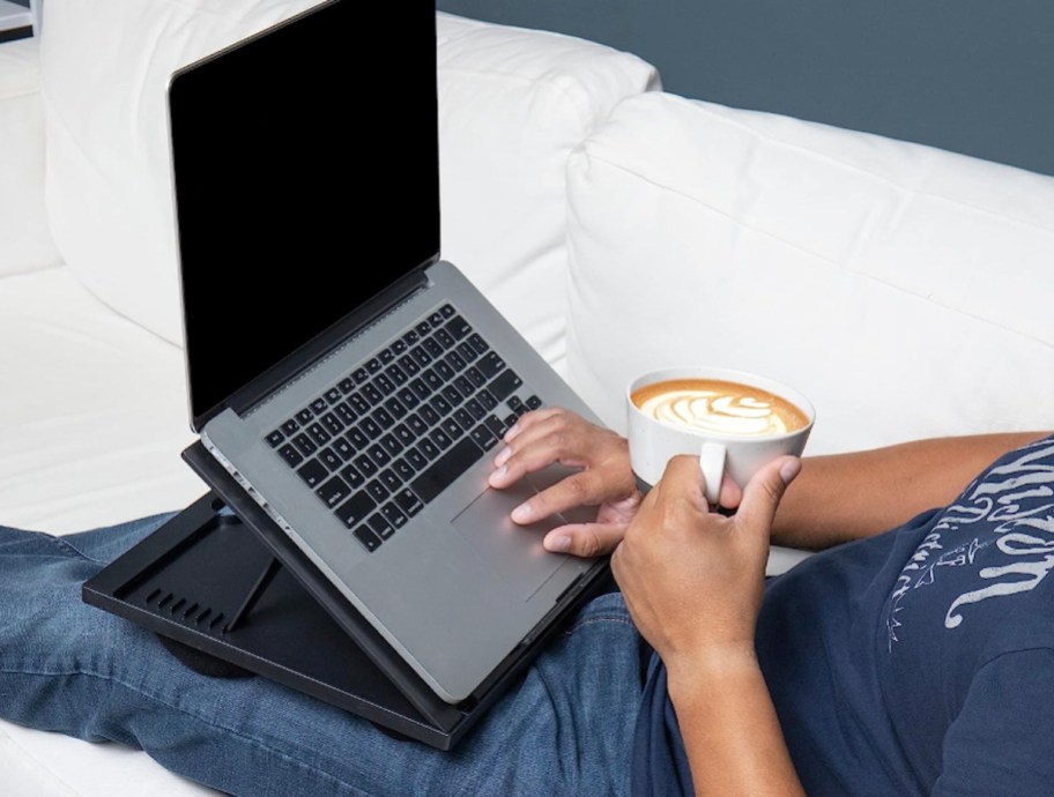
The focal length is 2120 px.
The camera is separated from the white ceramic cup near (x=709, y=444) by 123 centimetres.
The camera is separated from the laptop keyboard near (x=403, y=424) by 146 centimetres.
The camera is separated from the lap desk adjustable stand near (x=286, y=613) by 142 centimetres.
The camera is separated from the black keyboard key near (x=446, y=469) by 146 centimetres.
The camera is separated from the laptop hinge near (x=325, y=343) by 146 centimetres.
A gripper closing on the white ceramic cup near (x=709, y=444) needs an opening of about 11 centimetres.
